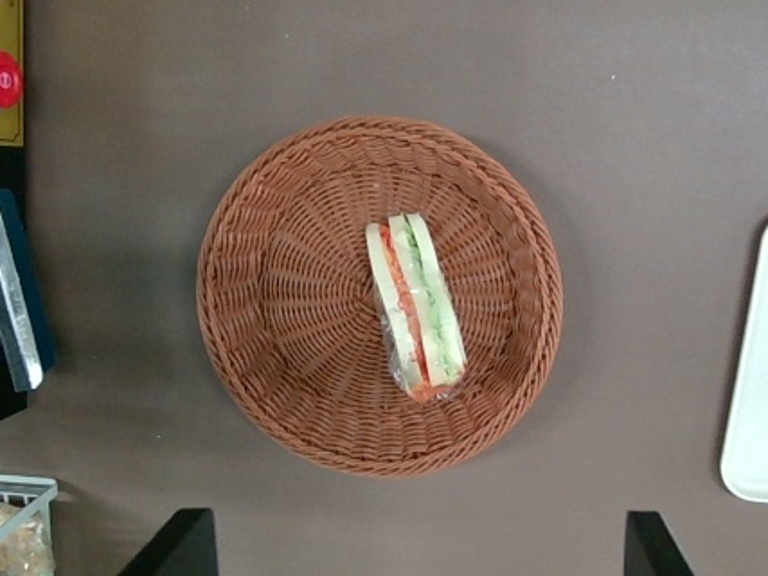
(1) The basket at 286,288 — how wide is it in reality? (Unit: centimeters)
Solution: Maybe 29.1 centimeters.
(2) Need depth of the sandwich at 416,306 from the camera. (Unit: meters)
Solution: 0.507 meters from the camera.
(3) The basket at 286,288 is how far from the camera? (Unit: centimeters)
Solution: Looks like 60.0 centimeters.
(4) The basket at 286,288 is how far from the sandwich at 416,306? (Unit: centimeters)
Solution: Just about 15.2 centimeters.
